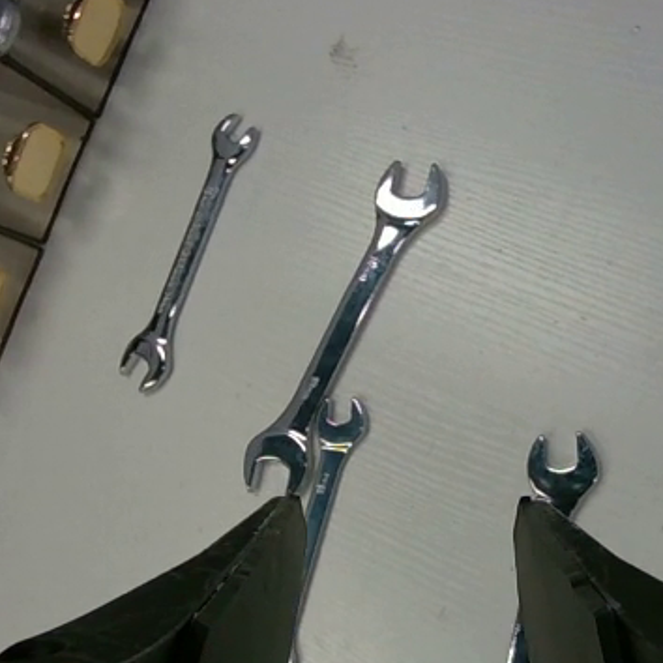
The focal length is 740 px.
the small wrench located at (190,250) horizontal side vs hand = Left
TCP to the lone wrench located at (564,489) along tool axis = 9.2 cm
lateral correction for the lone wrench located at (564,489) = Right
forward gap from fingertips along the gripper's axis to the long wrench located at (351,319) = 17.6 cm
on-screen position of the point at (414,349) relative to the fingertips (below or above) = Above
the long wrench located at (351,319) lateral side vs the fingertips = Left
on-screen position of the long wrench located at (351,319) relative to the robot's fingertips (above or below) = Above
